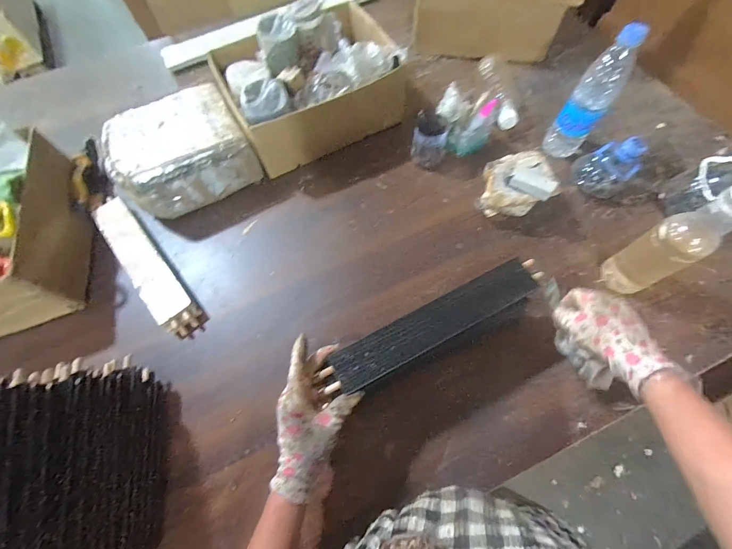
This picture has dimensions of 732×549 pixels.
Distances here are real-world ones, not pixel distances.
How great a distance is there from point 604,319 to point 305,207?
48.4 cm

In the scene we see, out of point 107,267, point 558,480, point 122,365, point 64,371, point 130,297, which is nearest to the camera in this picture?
point 64,371

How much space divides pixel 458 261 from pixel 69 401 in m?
0.551

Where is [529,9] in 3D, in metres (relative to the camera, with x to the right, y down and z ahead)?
(0.365, -0.591, 0.715)

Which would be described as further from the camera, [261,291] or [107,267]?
[107,267]

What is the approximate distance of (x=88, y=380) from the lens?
38.5 cm

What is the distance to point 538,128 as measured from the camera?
0.653 meters

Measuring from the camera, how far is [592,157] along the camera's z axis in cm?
56.6

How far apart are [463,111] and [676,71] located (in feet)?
4.746

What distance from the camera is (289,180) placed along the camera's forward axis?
626 millimetres

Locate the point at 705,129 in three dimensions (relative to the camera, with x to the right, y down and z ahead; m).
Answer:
(0.678, -0.289, 0.640)

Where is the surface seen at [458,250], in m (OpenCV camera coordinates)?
(0.162, -0.041, 0.561)

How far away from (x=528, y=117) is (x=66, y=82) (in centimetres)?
119.3

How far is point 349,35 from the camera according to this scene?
68.2cm

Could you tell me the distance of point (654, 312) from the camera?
0.493m

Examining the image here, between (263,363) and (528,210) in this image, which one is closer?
(263,363)

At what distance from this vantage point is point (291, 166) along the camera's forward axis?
62.5cm

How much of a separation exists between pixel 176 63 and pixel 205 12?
291mm

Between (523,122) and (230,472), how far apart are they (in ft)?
2.679

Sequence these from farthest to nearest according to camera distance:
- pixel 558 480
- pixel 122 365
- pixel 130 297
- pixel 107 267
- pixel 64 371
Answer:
pixel 558 480, pixel 107 267, pixel 130 297, pixel 122 365, pixel 64 371

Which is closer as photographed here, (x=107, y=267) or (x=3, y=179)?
(x=3, y=179)

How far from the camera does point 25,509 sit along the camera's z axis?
28.9 cm

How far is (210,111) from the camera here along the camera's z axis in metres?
0.576
